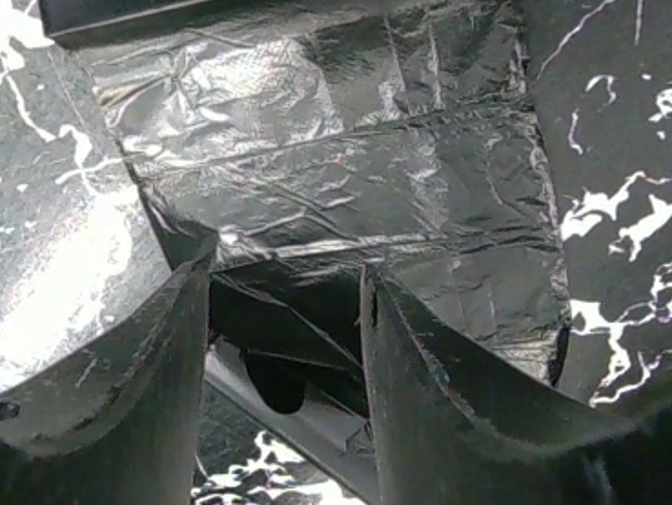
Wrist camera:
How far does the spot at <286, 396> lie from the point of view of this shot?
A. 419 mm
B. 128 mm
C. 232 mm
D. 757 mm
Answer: C
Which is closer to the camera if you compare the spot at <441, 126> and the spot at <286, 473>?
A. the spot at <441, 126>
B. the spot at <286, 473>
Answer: A
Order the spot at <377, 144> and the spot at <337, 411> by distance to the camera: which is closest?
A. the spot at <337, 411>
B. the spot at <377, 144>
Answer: B
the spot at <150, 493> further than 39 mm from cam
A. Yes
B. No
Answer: A
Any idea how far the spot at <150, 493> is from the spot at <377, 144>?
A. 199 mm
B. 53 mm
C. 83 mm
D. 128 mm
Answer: D
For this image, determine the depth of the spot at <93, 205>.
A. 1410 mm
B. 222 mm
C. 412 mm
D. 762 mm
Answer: B
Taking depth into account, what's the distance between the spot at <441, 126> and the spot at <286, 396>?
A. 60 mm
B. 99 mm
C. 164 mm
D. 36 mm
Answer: B
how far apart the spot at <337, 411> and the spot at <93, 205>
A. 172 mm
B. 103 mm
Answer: B
